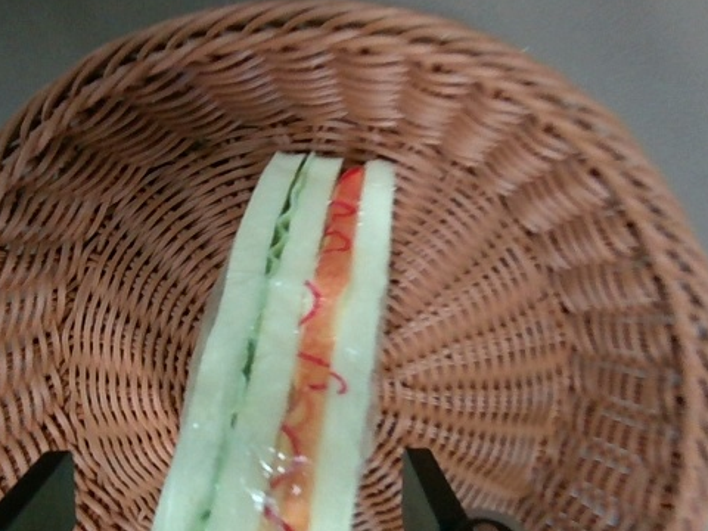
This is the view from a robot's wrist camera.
- how much further is the spot at (559, 309) than the spot at (250, 515) from the cam
A) 10.1 centimeters
B) 4.6 centimeters
- A)
- Between the basket seen at (536, 261) and the sandwich seen at (291, 379), which is at greater depth?
A) the sandwich
B) the basket
- B)
- The spot at (369, 226) is how far from the camera?
A) 19.4 centimeters
B) 28.4 centimeters
C) 61.1 centimeters
D) 41.7 centimeters
- A)
- The spot at (320, 177) — depth?
A) 20.6 centimeters
B) 43.8 centimeters
- A)
- What distance separates the spot at (250, 515) from the basket seen at (536, 261)?
A) 28.7 centimeters
B) 15.2 centimeters
C) 54.5 centimeters
D) 8.0 centimeters
- B)
- Could you estimate how far the spot at (179, 276) is from the camera?
A) 45.6 centimeters
B) 23.8 centimeters
- B)
- What's the camera depth reading for the spot at (143, 8)?
A) 6.0 centimeters
B) 22.1 centimeters
C) 11.5 centimeters
D) 3.1 centimeters
- B)
- What's the depth of the spot at (120, 286) in this frame?
A) 10.9 centimeters
B) 2.3 centimeters
C) 5.0 centimeters
D) 23.8 centimeters
- D)
